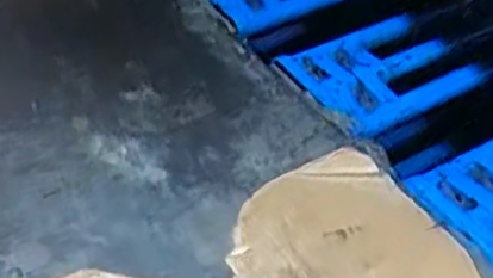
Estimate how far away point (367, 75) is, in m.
0.561
